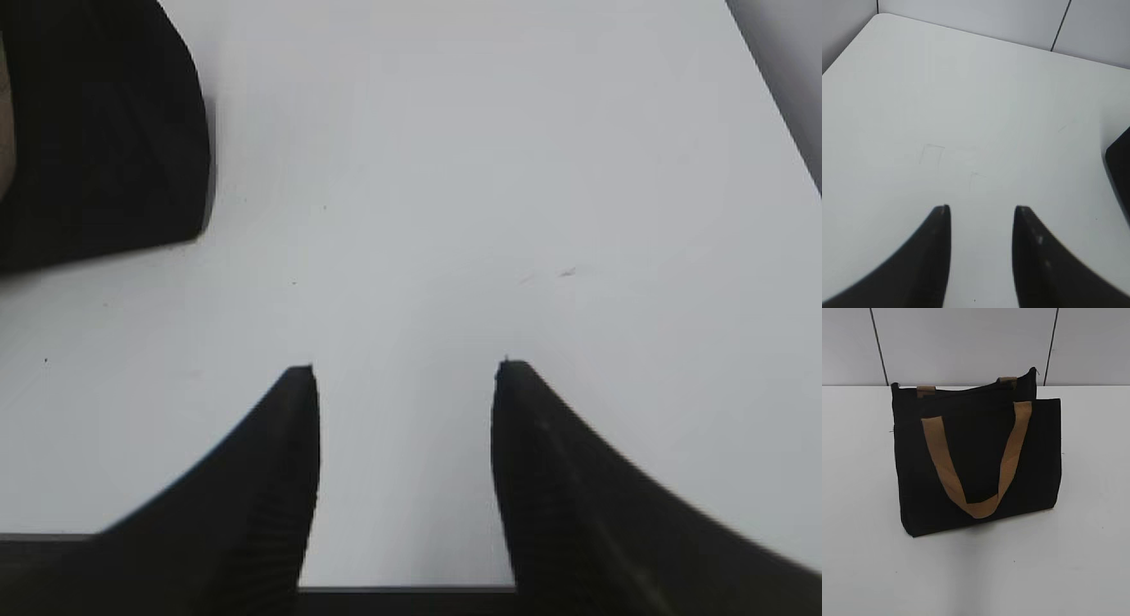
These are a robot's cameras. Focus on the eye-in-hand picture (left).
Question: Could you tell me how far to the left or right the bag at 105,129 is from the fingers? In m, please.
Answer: 0.167 m to the left

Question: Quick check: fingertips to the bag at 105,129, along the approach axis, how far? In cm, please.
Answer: ~27.0 cm

